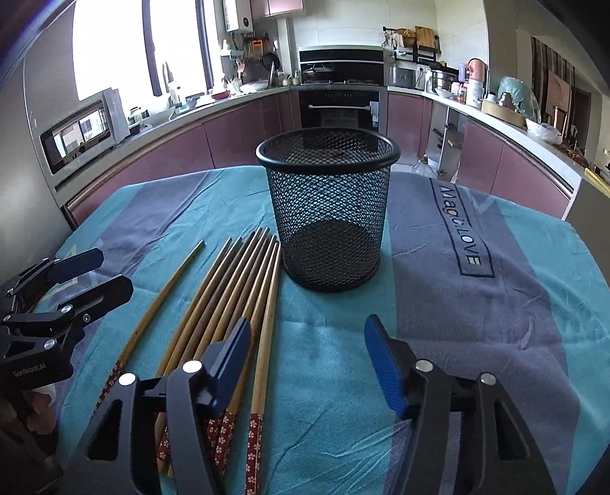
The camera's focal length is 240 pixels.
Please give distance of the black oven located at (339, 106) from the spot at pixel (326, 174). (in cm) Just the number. 220
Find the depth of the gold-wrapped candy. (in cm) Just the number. not in the image
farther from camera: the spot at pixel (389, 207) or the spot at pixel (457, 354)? spot at pixel (389, 207)
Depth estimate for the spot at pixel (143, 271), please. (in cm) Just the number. 20
